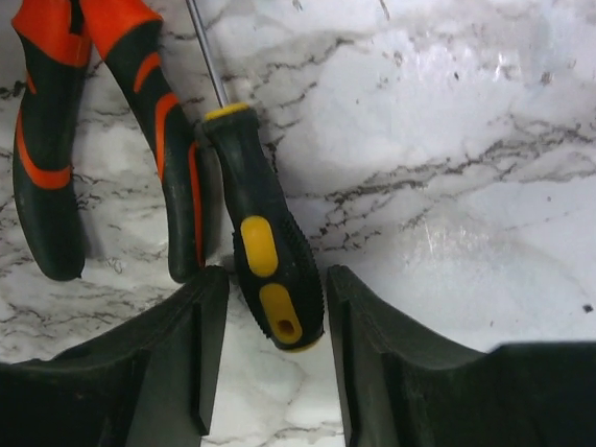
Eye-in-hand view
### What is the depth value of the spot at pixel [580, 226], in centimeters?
14.0 centimeters

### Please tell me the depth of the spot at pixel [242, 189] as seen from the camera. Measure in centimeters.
12.9 centimeters

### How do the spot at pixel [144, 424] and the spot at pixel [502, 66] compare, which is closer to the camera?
the spot at pixel [144, 424]

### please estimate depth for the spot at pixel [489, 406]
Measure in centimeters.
4.0 centimeters

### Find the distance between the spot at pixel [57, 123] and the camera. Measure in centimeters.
13.2 centimeters

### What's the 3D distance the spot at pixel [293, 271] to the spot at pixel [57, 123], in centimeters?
9.1 centimeters

